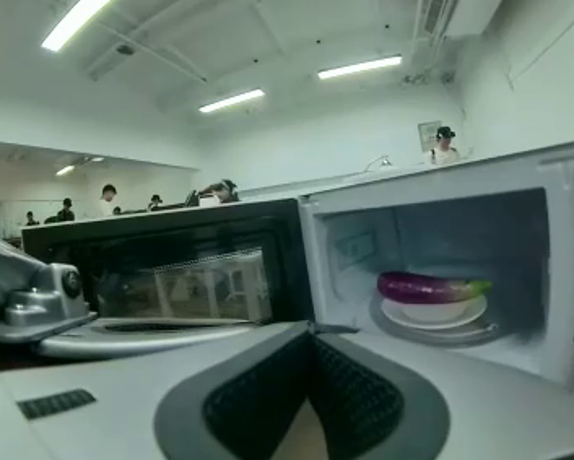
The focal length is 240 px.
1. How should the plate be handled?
Keep it level and move it slowly so that nothing rolls off.
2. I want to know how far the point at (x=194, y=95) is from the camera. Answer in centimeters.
417 cm
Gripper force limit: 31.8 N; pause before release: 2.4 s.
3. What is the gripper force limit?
The gripper force limit is 31.8 N.
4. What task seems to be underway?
The gripper seems to be putting food into a microwave or taking it out.
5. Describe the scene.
An open microwave holds a purple eggplant on a white dish, with the gripper's dark-padded fingers in the foreground. Behind it is a white-walled room with long ceiling lights and several people in the background.
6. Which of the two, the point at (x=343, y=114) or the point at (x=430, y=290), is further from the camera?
The point at (x=343, y=114)
